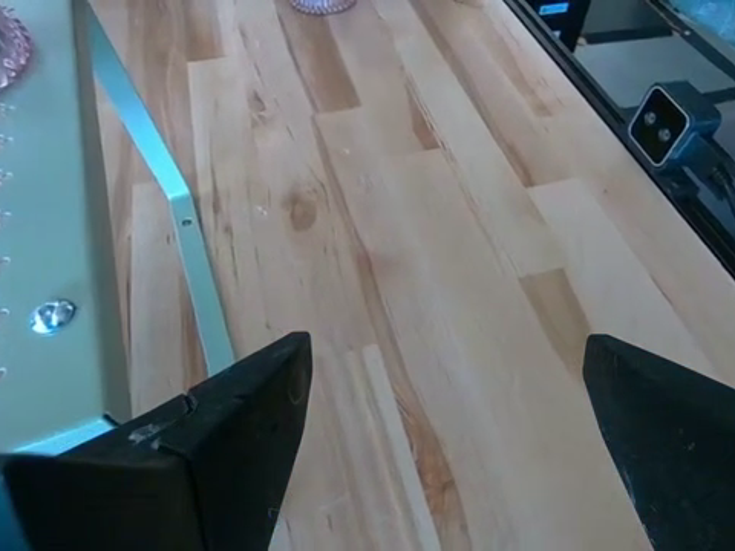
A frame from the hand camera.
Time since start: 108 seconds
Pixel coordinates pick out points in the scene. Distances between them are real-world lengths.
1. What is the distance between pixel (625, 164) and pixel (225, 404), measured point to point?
37.2 centimetres
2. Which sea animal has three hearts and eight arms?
An octopus has three hearts and eight arms.
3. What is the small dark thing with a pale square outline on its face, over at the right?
It looks like a small square device with two round dots on its front, possibly a camera or a plug.
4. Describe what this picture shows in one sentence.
Two black gripper fingers reach over a striped wooden tabletop, with a greenish metal panel with small holes on the left and a dark frame holding a small square device on the right.
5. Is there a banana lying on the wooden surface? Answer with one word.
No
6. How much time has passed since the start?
108 seconds have passed since the start.
